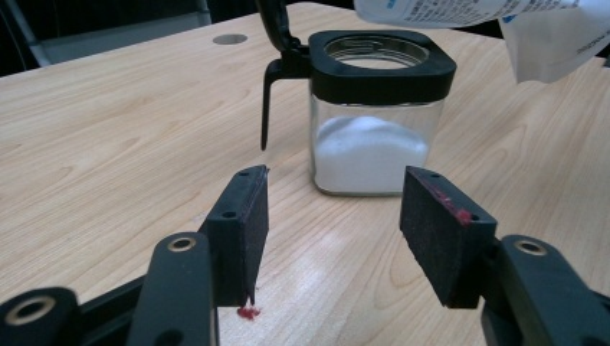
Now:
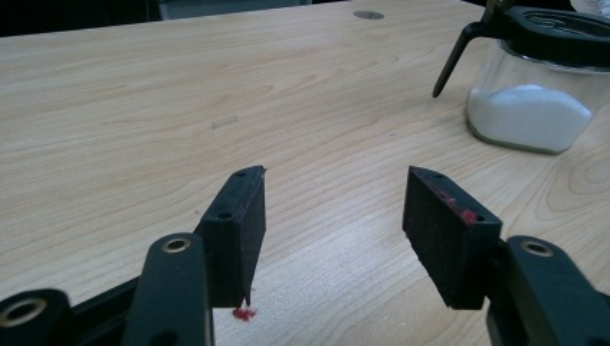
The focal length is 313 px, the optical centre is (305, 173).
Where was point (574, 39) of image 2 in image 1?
[369, 77]
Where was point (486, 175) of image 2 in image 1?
[323, 248]
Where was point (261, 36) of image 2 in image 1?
[86, 91]
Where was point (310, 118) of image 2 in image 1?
[109, 210]
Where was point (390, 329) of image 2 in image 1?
out of view
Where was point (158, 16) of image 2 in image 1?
[35, 61]
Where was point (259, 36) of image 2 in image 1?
[85, 91]
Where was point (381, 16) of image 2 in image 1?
[245, 38]
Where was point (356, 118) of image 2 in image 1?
[172, 195]
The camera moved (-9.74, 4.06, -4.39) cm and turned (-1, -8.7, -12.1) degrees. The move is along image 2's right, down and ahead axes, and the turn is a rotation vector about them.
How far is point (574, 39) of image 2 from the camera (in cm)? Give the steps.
In image 1: (369, 77)
Lens distortion: small
With the camera's turn undone = (369, 77) rotated by (1, 8.7, 12.1) degrees = (441, 88)
Disparity in x = 441 - 574 = -133 px
Pixels from centre = 441 - 305 = 136 px
Depth = (focal length * move right - pixels from centre * move ahead) / disparity = (313 * (-9.74) - 136 * (-4.39)) / (-133) = (-3048.62 - (-597.04)) / (-133) = -2451.58 / (-133) = 18.4 cm
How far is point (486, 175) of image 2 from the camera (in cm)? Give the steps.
In image 1: (323, 248)
Lens distortion: small
With the camera's turn undone = (323, 248) rotated by (1, 8.7, 12.1) degrees = (355, 251)
Disparity in x = 355 - 486 = -131 px
Pixels from centre = 355 - 305 = 50 px
Depth = (focal length * move right - pixels from centre * move ahead) / disparity = (313 * (-9.74) - 50 * (-4.39)) / (-131) = (-3048.62 - (-219.5)) / (-131) = -2829.12 / (-131) = 21.6 cm
